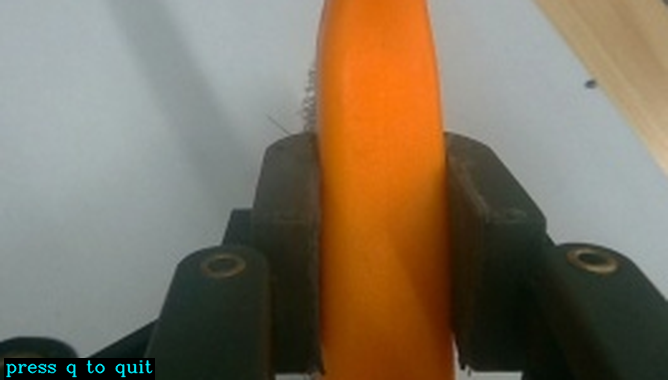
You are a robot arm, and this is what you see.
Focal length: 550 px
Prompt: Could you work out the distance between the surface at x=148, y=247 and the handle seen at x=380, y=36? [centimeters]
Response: around 11.6 centimetres

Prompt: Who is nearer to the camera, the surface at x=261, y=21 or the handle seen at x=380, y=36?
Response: the handle seen at x=380, y=36

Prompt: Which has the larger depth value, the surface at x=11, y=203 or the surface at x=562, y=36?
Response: the surface at x=562, y=36

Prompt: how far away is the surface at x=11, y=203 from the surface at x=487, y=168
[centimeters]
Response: around 14.2 centimetres

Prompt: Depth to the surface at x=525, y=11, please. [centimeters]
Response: around 24.3 centimetres

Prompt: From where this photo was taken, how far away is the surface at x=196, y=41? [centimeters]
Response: around 19.6 centimetres

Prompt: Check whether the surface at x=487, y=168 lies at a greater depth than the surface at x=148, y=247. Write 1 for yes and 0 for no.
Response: 0

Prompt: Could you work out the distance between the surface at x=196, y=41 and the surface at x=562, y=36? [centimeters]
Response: around 17.0 centimetres

